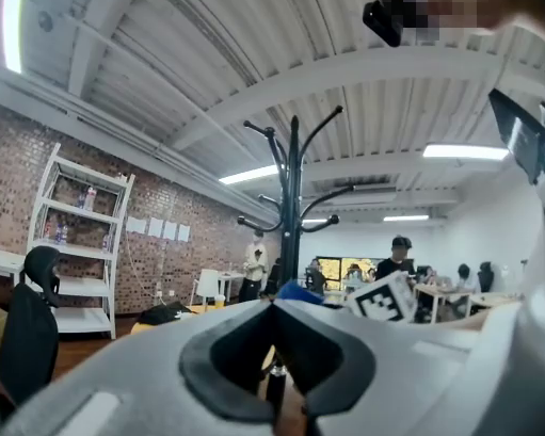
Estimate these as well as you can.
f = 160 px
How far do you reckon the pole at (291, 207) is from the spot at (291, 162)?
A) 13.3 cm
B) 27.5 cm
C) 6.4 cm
A
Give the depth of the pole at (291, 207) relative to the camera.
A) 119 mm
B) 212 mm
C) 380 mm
C
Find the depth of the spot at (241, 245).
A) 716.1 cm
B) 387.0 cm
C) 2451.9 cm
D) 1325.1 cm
B
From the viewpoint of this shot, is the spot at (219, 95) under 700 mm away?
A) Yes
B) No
B
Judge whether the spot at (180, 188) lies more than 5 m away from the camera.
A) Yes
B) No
B
